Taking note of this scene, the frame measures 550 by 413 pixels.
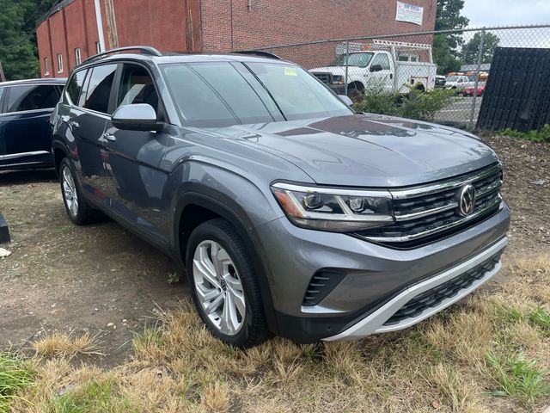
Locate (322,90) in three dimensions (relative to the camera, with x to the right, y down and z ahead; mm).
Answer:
(426, -1032, 4176)

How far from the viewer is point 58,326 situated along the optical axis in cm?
323

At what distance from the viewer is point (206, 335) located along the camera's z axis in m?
2.88

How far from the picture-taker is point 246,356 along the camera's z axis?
8.87 ft

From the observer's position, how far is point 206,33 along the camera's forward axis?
56.3 ft

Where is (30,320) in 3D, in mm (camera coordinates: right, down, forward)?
(-1738, 809, 3326)

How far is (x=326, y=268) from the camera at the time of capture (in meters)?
2.17

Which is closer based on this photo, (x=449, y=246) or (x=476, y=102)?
(x=449, y=246)

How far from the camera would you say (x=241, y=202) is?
7.90 ft

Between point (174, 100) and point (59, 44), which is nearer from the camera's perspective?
point (174, 100)

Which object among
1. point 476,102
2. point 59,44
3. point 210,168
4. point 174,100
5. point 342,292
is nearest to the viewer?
point 342,292

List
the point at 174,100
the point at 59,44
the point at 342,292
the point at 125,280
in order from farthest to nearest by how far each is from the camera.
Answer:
1. the point at 59,44
2. the point at 125,280
3. the point at 174,100
4. the point at 342,292

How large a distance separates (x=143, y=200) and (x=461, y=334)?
2.32 m

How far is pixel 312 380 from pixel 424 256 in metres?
0.91

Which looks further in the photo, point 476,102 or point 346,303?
point 476,102

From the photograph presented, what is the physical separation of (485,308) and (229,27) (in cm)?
1693

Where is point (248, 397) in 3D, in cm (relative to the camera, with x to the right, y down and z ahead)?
(-14, 100, 244)

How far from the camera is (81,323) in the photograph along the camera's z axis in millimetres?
3275

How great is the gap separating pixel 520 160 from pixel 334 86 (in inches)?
238

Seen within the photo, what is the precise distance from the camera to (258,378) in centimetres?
261

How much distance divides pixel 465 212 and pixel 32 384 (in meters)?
2.48

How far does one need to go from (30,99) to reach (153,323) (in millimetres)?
5939

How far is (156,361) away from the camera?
274 centimetres
